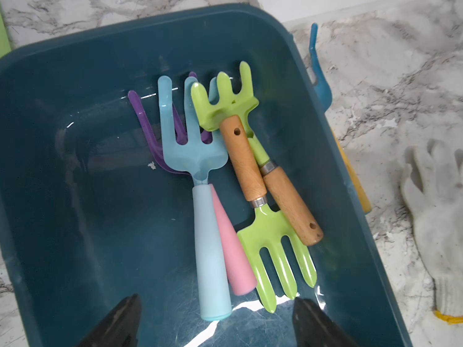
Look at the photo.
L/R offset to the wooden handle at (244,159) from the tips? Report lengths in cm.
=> The left-right offset of the wooden handle at (244,159) with respect to the end effector is 2.7 cm to the right.
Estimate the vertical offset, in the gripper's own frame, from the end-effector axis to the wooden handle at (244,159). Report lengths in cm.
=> The up/down move of the end effector in its own frame that lines it up with the wooden handle at (244,159) is 2.1 cm up.
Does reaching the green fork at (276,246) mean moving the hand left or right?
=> To reach the green fork at (276,246), the hand has to go right.
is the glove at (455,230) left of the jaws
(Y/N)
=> N
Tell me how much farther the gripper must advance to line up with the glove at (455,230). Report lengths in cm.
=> Only counting the approach direction, the glove at (455,230) is forward of the fingertip plane by 15.5 cm.
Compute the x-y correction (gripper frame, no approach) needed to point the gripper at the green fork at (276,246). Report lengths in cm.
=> To line the gripper up with the green fork at (276,246) in its own frame, it should move 6.4 cm to the right and 6.3 cm down.
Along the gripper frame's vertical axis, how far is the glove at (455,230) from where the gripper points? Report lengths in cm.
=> The gripper's vertical error to the glove at (455,230), expressed in its own frame, is 7.9 cm down.
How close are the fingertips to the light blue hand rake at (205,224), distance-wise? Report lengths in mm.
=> The light blue hand rake at (205,224) sits 84 mm from the gripper's fingertips.
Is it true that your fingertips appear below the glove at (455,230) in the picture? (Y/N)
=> Y.
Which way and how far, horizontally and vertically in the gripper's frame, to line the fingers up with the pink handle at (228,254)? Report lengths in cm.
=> The sideways and vertical offset from the gripper's axis to the pink handle at (228,254) is 1.1 cm to the right and 4.0 cm down.
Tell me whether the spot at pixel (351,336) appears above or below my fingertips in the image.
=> The spot at pixel (351,336) appears below the fingertips in the image.
